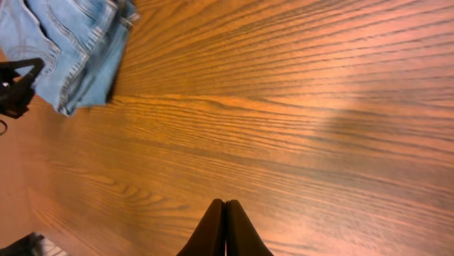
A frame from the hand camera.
What planar nudge makes the fingers point straight at the denim at (69, 32)? (in cm) Number only. Count right and down as positive. -> -25.4, -5.7
Project the fingertip-to-denim at (69, 32) vector onto the approach axis: how long is it? (in cm) Number only. -> 32.7
